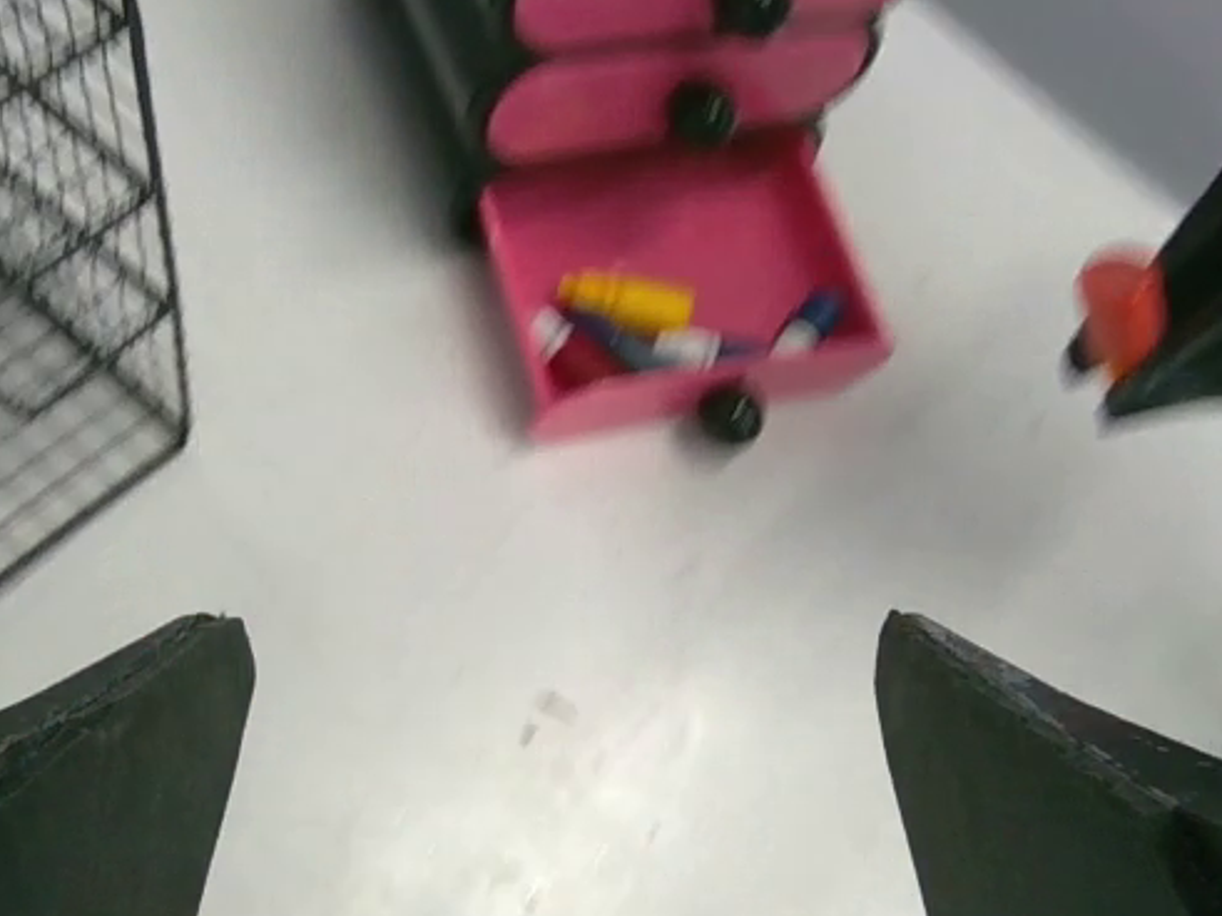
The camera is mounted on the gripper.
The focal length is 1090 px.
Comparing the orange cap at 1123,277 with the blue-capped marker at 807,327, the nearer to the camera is the orange cap.
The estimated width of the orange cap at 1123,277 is 1 inch.
